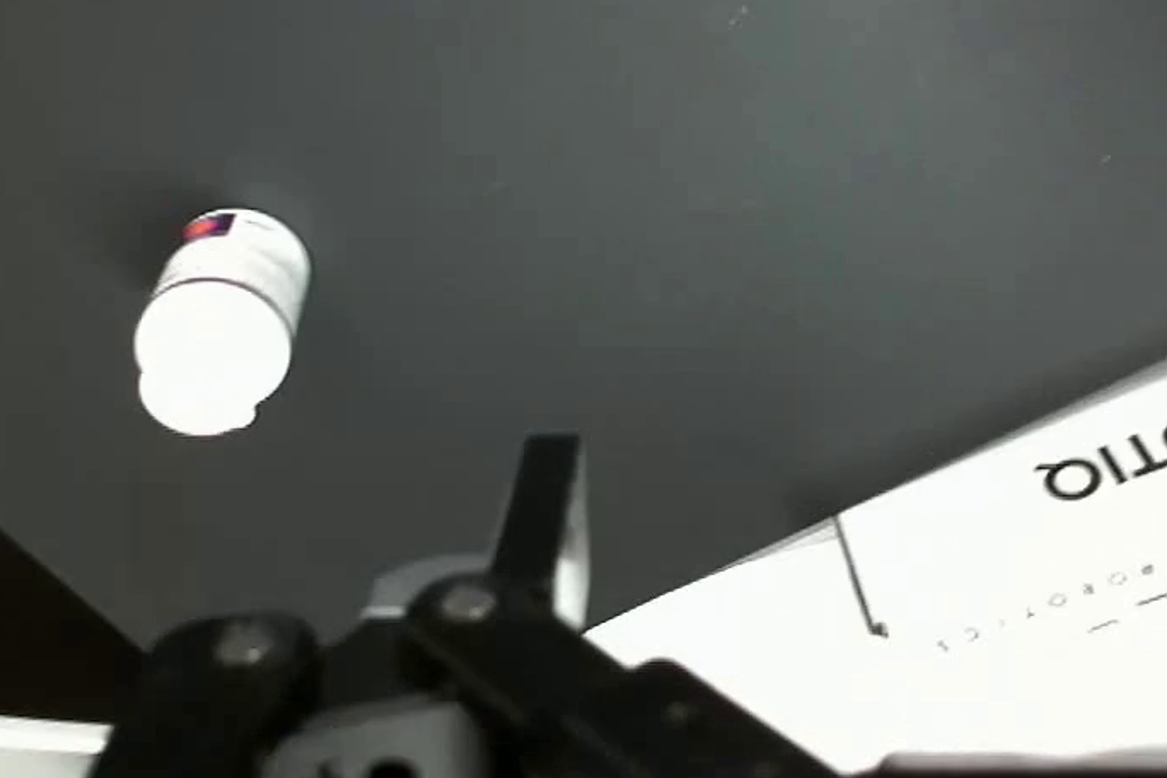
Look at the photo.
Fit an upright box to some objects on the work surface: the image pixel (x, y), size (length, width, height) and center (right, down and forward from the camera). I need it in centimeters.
- white bottle: [214, 336]; [5.6, 4.7, 10.0]; [-14.1, -3.5, 51.7] cm

